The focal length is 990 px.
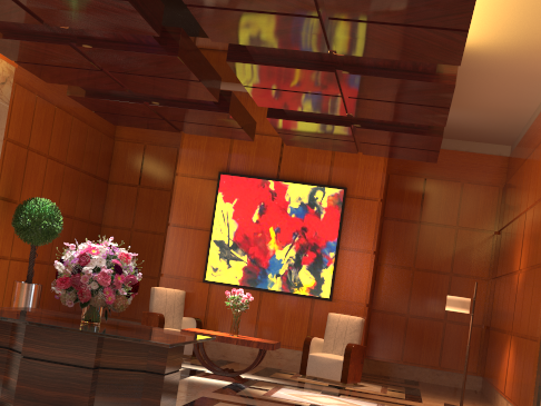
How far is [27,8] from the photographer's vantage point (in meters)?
8.55

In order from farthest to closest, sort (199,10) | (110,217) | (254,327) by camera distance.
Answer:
(110,217) > (254,327) > (199,10)

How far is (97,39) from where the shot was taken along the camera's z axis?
966 centimetres

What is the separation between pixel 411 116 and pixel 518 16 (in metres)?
1.67

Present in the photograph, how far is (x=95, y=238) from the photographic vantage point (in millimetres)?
17537

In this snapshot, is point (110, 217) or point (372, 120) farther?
point (110, 217)

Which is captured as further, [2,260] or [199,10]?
[2,260]

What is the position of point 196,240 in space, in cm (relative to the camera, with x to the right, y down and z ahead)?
(-116, 59, 1532)

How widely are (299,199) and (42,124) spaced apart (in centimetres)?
403

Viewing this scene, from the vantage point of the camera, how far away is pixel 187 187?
15427mm

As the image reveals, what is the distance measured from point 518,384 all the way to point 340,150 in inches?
170

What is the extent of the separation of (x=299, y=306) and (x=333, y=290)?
0.56 meters

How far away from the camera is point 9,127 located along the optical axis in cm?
1324

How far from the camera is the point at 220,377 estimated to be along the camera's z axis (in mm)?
12070

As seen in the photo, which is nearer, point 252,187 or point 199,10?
point 199,10

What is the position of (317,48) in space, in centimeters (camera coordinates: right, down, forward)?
(40, -132, 847)

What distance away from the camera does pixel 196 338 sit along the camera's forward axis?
24.0 feet

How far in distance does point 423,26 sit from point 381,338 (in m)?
10.2

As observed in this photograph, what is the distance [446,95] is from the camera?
9.62 m

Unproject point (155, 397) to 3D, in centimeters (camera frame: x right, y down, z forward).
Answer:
(-81, 136, 686)

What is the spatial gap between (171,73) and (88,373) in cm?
461

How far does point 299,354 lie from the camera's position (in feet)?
49.1

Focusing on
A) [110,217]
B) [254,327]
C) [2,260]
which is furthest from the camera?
[110,217]
